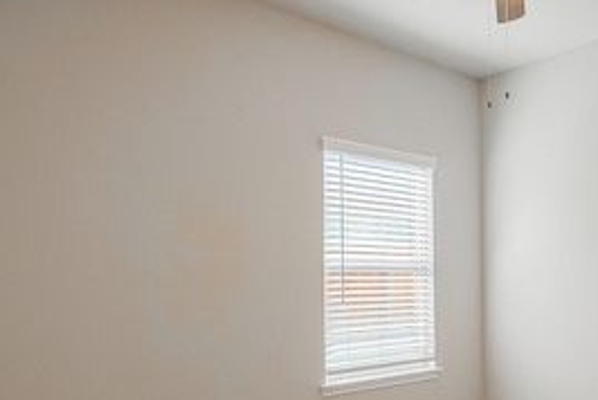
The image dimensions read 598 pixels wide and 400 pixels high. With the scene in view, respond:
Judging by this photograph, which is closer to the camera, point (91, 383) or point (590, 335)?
point (91, 383)

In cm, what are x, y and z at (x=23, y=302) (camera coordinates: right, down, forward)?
(-107, 44, 288)

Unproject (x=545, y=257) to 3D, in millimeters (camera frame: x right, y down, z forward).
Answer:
(1663, 375, 3906)

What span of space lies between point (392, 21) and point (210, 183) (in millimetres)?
1429

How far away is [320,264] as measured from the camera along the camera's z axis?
12.1ft

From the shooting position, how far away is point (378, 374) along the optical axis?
12.5ft

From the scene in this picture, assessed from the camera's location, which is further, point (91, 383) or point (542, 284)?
point (542, 284)

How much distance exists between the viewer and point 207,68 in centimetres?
344

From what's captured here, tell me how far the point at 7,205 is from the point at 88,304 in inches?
19.7

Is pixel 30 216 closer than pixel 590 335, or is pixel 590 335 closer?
pixel 30 216

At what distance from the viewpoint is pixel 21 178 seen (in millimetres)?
2937

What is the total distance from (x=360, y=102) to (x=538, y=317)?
1.85 m

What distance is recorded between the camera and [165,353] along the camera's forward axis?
10.3 feet

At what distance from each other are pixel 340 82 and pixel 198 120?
3.10ft

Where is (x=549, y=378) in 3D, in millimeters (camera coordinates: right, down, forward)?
(1672, 1198, 3774)

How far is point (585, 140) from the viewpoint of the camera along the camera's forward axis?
12.2 feet

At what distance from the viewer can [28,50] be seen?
303 centimetres

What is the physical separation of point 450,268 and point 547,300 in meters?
0.72

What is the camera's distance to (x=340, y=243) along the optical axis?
3.78m

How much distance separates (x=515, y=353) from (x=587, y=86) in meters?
1.89

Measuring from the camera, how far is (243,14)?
3598 millimetres
